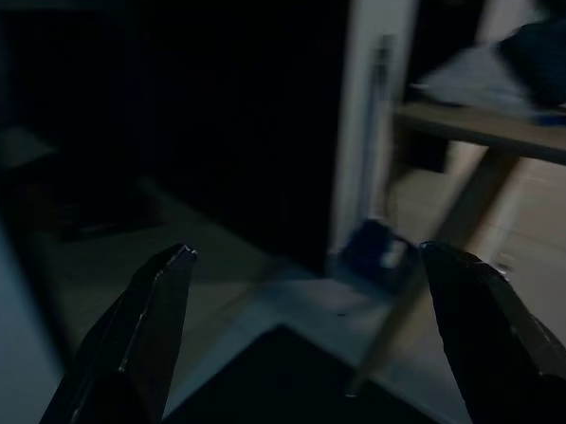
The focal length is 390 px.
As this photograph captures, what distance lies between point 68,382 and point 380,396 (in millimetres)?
1053

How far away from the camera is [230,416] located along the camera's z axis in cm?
92.0

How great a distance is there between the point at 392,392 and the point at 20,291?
0.859 meters

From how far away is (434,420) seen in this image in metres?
0.925

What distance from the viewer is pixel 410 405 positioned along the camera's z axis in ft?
3.143

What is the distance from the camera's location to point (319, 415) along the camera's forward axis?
3.057ft

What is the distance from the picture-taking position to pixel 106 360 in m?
0.067

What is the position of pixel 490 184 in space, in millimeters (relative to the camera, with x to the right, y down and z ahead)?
(346, -46, 640)

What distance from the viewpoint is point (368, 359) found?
0.887 meters

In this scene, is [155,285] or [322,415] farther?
[322,415]

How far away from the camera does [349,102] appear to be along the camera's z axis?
1100 mm

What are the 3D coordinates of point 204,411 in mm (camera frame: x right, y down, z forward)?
(-188, 478, 931)

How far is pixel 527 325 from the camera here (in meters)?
0.072

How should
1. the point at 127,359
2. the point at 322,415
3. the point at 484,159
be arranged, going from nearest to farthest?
the point at 127,359
the point at 484,159
the point at 322,415

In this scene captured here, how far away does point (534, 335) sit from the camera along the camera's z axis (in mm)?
71

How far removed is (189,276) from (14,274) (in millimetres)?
572

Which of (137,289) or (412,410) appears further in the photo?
(412,410)

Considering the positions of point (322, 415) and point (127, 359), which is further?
point (322, 415)

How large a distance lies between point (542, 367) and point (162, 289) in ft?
0.234

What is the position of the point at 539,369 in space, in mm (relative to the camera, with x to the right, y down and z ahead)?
(44, 27, 67)

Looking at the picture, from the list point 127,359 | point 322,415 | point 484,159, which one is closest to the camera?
point 127,359

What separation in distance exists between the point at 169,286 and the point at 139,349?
13mm
